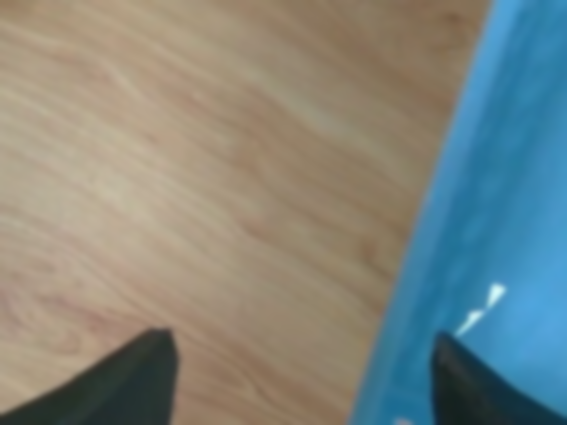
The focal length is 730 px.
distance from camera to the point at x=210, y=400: 26 centimetres.
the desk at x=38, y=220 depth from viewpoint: 26 centimetres.
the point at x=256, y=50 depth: 24 centimetres.
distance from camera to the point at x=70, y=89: 25 centimetres.
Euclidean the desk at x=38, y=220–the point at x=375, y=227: 12 centimetres.
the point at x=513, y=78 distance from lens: 22 centimetres.
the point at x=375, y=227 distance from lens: 24 centimetres.
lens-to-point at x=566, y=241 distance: 23 centimetres.
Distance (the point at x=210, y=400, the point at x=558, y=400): 12 centimetres.
